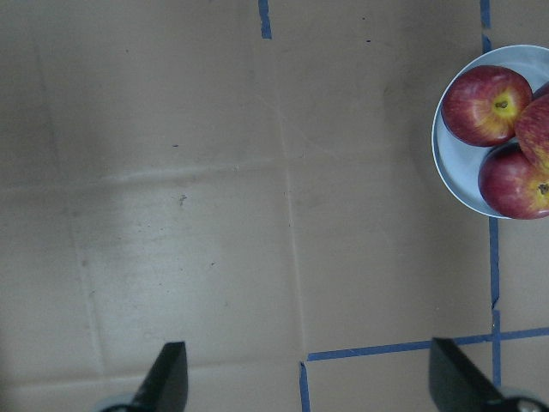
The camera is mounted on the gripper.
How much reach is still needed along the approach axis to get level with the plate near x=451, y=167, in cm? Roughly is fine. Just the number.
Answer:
29
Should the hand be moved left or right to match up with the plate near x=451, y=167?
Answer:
right
